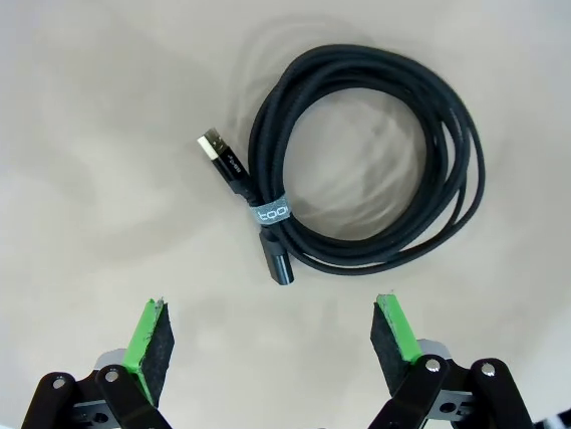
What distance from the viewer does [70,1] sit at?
5.59 inches

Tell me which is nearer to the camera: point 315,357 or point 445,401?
point 445,401

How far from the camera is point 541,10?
0.177 metres

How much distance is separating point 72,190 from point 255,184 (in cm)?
10.5

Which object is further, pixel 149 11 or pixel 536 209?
pixel 536 209

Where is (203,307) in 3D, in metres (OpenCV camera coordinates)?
(-0.052, 0.060, 0.224)

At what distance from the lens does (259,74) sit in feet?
0.573

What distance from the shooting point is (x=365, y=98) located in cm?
18.8

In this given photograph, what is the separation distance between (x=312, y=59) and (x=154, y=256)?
14.0 centimetres

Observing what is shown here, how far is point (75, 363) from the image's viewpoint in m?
0.230

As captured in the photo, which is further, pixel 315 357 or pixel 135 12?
pixel 315 357

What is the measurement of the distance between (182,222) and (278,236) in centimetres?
5.6

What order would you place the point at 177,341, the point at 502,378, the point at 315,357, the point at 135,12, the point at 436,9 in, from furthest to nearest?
the point at 315,357 > the point at 177,341 > the point at 436,9 > the point at 135,12 > the point at 502,378

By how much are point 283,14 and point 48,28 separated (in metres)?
0.125

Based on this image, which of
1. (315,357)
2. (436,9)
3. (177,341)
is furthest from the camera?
(315,357)

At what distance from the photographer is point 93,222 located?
191mm

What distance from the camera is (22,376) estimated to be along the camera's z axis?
0.230m

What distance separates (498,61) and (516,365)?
0.313m

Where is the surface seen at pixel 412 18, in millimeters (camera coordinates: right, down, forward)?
(71, -108, 173)

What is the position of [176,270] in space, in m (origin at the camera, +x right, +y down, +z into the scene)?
(-0.066, 0.034, 0.211)

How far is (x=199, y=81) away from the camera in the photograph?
172 millimetres

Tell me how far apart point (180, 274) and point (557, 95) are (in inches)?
11.45

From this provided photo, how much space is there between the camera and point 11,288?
0.198 m
